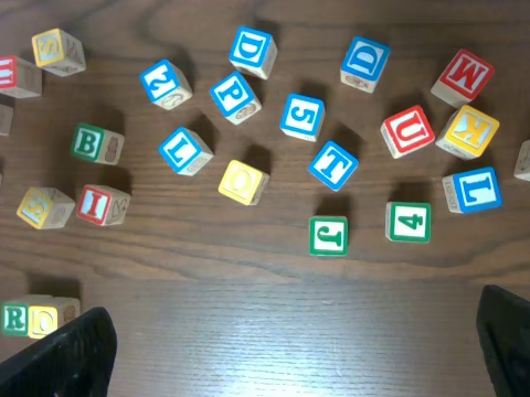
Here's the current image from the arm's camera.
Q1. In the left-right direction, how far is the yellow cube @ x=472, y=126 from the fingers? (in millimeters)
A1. right by 141

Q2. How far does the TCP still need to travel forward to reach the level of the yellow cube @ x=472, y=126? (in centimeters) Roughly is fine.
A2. 20

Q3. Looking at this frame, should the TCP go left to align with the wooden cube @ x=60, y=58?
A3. Yes.

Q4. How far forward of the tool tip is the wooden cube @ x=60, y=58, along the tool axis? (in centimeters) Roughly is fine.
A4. 28

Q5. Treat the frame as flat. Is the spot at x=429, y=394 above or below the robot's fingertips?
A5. Below.

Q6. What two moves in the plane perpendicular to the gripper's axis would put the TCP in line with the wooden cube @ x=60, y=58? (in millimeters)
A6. left by 207, up by 51

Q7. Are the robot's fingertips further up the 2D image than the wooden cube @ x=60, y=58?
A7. No.

